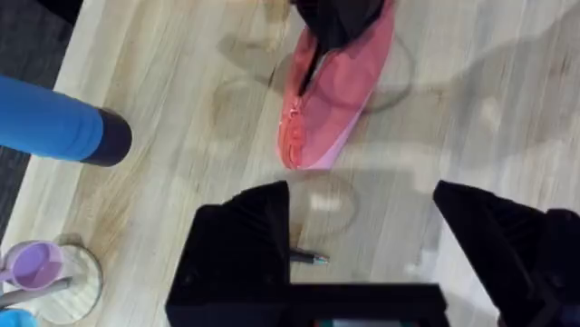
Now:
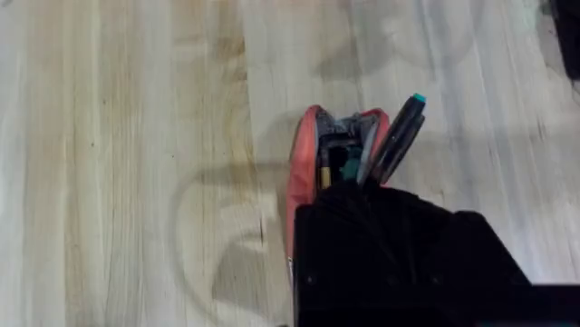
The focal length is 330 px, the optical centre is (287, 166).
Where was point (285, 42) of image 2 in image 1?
out of view
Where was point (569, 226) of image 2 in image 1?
[551, 166]
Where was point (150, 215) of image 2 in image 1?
[192, 38]
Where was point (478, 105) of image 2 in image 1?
[510, 32]
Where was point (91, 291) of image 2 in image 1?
[131, 79]
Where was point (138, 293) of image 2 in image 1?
[162, 93]
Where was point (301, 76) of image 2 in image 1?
out of view
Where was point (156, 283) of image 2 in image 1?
[177, 90]
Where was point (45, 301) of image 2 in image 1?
[97, 76]
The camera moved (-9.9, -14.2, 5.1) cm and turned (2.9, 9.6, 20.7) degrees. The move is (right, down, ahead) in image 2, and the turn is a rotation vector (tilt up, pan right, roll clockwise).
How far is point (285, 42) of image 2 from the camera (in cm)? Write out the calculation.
Match in image 1: out of view, so can't triangulate
Depth ~ 41.0 cm
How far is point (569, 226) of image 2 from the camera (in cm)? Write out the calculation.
Match in image 1: (551, 166)
Lens distortion: small
With the camera's turn undone = (551, 166) rotated by (-2.9, -9.6, -20.7) degrees = (458, 108)
Disparity in y = 108 - 226 = -118 px
Pixels from centre = 108 - 166 = -58 px
Depth = (focal length * move down - pixels from centre * move ahead) / disparity = (330 * (-14.2) - (-58) * 5.1) / (-118) = (-4686 - (-295.8)) / (-118) = -4390.2 / (-118) = 37.2 cm
